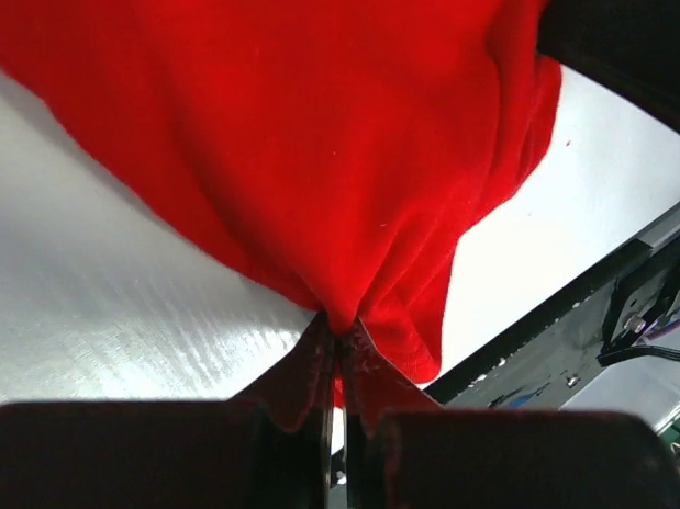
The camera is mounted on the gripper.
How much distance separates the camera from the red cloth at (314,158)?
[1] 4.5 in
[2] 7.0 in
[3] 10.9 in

[1] 4.5 in

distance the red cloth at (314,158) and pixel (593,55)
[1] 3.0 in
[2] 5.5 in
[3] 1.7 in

[1] 3.0 in

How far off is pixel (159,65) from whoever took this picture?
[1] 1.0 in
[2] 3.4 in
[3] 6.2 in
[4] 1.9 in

[2] 3.4 in

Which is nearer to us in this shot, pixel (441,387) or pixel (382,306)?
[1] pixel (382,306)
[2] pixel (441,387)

[1] pixel (382,306)

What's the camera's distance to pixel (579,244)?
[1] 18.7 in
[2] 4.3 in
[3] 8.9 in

[3] 8.9 in

